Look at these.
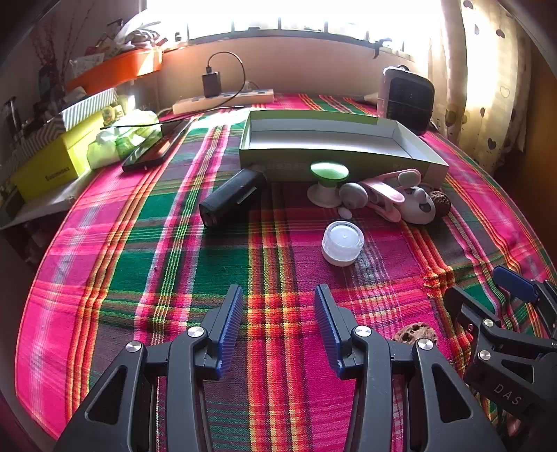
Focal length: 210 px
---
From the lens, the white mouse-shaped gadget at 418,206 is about 16.0 centimeters away.
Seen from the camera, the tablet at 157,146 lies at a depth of 27.2 centimeters.
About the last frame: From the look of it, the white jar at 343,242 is 13.2 centimeters from the camera.
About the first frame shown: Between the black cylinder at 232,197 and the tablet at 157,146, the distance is 22.3 centimeters.
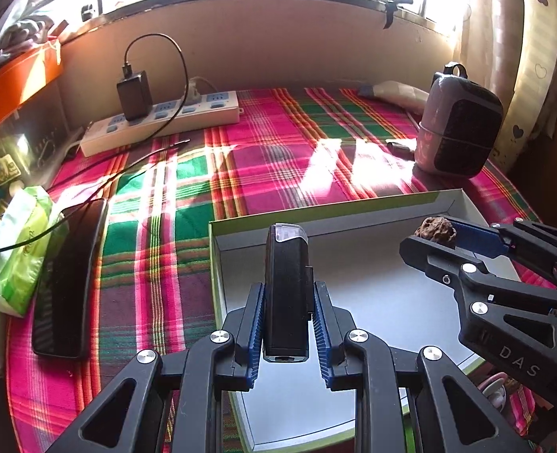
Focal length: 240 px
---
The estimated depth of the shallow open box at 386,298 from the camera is 16.2 centimeters.
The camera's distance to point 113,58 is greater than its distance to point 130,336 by 15.5 centimeters.
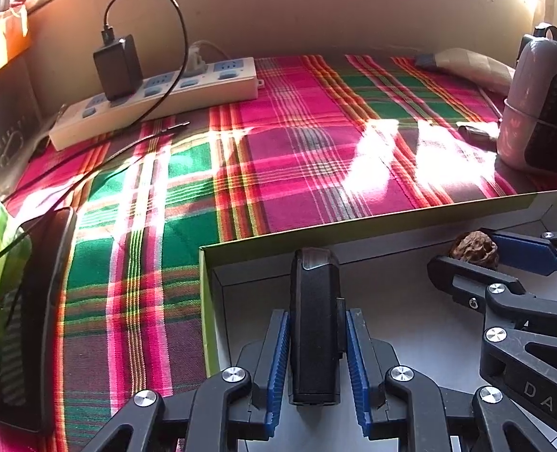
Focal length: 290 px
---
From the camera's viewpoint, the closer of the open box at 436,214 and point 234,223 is the open box at 436,214.
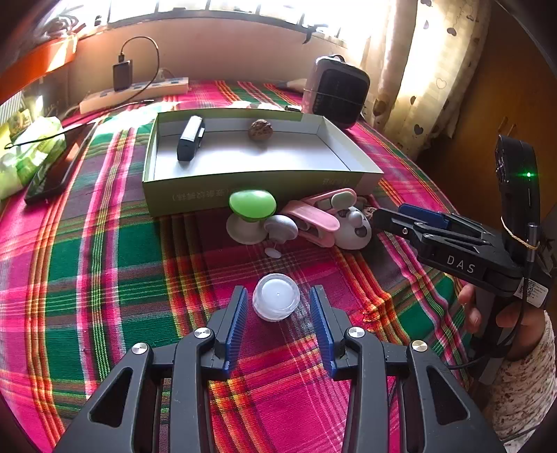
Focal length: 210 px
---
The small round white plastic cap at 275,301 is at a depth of 11.9 centimeters.
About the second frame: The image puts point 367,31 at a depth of 36.5 centimeters.
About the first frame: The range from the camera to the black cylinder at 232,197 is 15.3 centimeters.
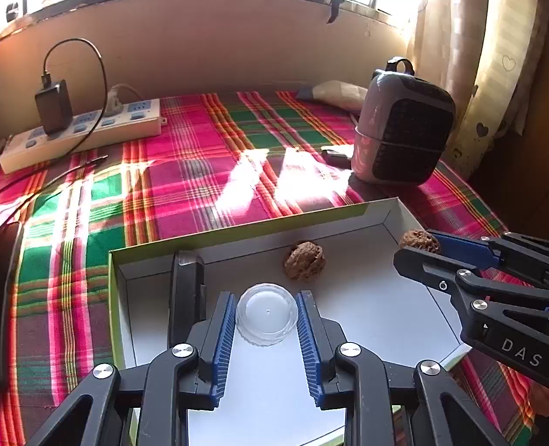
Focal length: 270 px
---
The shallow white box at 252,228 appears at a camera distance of 18.2 centimeters.
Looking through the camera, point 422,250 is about 13.6 centimeters away.
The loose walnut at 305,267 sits 17.8 centimeters from the camera.
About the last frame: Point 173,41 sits 35.3 centimeters from the camera.
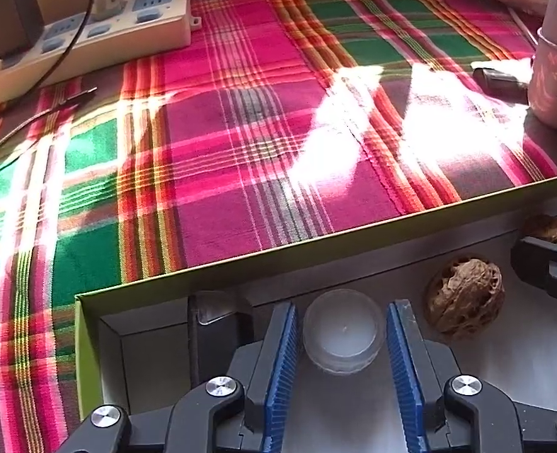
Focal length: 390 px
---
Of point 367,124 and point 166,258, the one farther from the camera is point 367,124.
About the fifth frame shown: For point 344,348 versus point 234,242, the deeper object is point 234,242.
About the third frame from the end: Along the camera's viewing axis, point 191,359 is 6.0 centimeters out.
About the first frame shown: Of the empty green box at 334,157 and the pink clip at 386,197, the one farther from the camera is the empty green box.
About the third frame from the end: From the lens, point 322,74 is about 27.5 centimeters away.
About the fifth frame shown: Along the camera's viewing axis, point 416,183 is 29.1 centimeters out.
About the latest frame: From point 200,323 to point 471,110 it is 19.5 centimeters.
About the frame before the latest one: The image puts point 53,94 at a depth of 21.7 centimeters.
